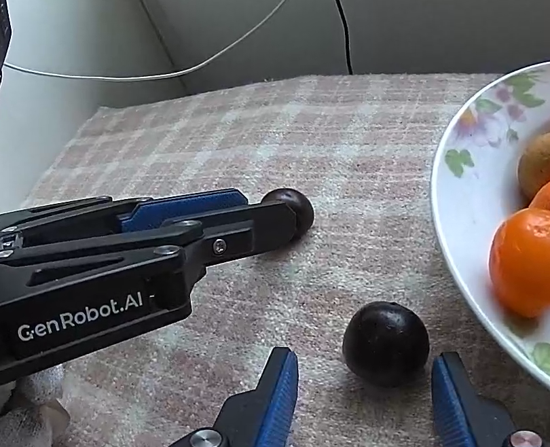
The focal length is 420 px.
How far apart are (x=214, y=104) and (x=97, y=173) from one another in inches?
4.22

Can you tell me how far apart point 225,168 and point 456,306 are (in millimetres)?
153

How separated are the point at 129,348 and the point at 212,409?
0.06 metres

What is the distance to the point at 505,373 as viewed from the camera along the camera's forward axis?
0.371 ft

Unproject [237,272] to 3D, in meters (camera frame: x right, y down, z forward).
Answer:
(-0.017, 0.022, 0.186)

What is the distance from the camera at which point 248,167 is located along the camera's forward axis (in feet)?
0.77

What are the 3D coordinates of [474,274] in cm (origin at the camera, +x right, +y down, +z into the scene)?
(5.6, 1.4, 10.7)

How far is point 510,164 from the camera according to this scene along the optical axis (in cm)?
14.4

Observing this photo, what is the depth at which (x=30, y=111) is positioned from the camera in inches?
14.03

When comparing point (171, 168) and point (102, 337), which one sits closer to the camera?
point (102, 337)

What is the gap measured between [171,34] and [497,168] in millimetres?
457

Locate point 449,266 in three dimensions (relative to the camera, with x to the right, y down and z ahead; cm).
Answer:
(4.9, 1.2, 10.9)

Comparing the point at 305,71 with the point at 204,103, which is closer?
the point at 204,103

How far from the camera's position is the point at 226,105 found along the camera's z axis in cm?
29.8

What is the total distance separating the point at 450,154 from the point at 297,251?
7.6 centimetres

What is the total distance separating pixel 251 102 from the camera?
0.28 m

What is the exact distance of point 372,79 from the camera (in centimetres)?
25.9

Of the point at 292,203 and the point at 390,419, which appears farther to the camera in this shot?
the point at 292,203

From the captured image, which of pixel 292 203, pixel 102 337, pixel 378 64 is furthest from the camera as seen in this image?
pixel 378 64

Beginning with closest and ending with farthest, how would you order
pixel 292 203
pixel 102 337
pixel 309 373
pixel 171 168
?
1. pixel 102 337
2. pixel 309 373
3. pixel 292 203
4. pixel 171 168

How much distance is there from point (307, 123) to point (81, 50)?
1.023 ft

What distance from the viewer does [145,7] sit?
46.1cm

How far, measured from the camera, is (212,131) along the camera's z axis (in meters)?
0.28
